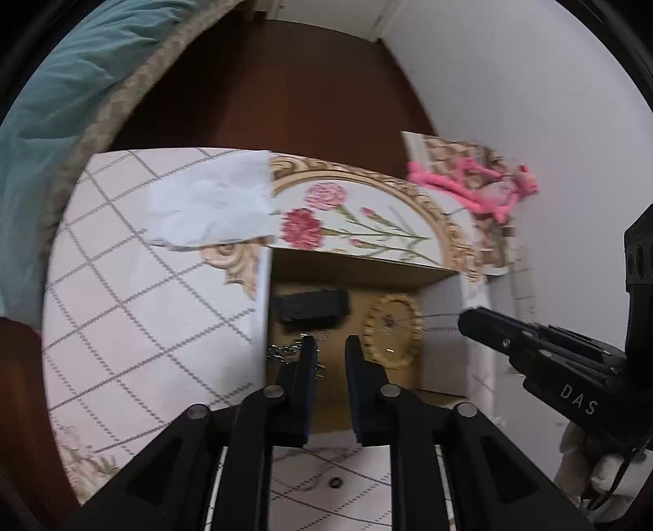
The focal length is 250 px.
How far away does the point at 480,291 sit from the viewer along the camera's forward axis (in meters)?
0.32

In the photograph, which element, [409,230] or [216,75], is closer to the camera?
[409,230]

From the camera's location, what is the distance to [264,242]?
0.758ft

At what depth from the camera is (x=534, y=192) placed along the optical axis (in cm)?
59.0

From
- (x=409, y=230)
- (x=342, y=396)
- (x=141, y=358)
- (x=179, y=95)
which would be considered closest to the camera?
(x=141, y=358)

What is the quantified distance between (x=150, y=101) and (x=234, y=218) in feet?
3.51

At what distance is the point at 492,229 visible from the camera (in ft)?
2.40

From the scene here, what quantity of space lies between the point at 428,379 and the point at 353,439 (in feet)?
0.33

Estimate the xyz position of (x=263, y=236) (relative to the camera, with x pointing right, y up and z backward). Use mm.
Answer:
(-62, 39, -231)

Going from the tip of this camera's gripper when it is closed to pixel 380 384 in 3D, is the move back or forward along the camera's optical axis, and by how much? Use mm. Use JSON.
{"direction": "back", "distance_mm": 46}

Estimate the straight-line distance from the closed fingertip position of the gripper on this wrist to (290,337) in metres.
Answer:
0.09

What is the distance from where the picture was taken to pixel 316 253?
16.9 centimetres

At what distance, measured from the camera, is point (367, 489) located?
0.20 meters

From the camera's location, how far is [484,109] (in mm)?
717

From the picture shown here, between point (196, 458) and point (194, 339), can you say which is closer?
point (196, 458)

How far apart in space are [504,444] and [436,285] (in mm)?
207

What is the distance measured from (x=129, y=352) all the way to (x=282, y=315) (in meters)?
0.15

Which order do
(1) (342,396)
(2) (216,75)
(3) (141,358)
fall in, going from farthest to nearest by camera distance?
(2) (216,75), (1) (342,396), (3) (141,358)

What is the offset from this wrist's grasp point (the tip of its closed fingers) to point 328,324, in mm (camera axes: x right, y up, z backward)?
(1, -9, -99)

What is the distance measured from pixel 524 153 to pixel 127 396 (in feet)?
3.67

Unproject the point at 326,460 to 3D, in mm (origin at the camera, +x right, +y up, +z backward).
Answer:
(-1, -176, -195)

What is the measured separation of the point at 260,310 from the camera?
14.6 centimetres

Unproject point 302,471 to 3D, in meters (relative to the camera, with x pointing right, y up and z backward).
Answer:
(-0.025, -0.184, -0.185)

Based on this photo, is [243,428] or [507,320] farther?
[507,320]

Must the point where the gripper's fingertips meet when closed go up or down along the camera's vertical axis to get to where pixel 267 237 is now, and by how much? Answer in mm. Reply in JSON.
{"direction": "up", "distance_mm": 74}

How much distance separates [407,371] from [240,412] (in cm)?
21.7

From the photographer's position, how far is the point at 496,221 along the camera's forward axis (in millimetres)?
726
